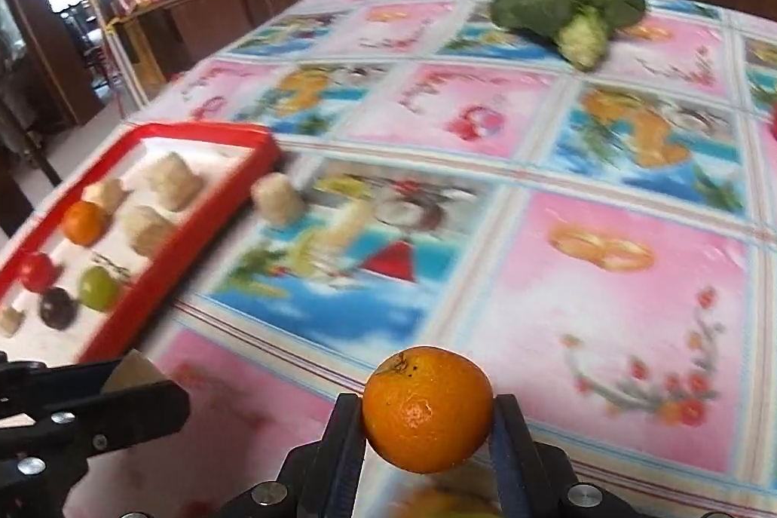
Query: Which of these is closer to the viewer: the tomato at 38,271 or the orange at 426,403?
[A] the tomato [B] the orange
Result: [B]
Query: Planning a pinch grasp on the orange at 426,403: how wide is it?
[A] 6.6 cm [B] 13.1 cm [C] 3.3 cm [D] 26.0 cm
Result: [C]
